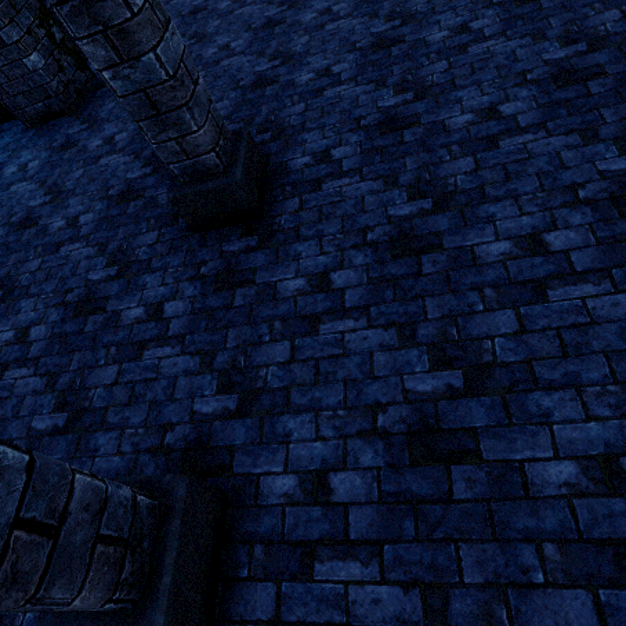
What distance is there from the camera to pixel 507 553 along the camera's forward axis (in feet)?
7.03

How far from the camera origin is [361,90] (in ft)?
15.2

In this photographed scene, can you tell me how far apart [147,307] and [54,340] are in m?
0.97

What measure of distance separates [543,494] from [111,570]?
2.05m

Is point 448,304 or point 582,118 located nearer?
point 448,304

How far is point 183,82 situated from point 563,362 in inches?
123

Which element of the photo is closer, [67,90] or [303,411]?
[303,411]

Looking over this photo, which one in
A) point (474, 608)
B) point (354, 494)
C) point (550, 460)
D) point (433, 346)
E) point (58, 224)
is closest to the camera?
point (474, 608)

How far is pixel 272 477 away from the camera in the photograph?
2706 mm

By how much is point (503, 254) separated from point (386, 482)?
1.71 meters

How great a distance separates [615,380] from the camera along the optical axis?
2.40 meters

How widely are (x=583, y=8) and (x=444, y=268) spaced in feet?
10.5

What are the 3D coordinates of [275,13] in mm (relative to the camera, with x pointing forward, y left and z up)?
(6362, 543, 4331)

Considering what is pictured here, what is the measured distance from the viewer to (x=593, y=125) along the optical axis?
339cm

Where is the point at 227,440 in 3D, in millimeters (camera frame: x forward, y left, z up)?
(2941, 572, -846)

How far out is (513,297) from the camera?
284cm

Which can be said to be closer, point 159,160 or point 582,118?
point 582,118

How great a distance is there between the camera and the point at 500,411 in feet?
8.20

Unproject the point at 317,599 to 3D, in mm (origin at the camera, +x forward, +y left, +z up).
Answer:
(2290, -20, -1477)

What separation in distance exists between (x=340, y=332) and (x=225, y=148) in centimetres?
188

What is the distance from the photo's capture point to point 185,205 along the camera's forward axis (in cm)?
388

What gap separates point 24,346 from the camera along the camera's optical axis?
4131 millimetres

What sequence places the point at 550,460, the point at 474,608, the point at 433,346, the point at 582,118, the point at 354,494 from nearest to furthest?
the point at 474,608 < the point at 550,460 < the point at 354,494 < the point at 433,346 < the point at 582,118
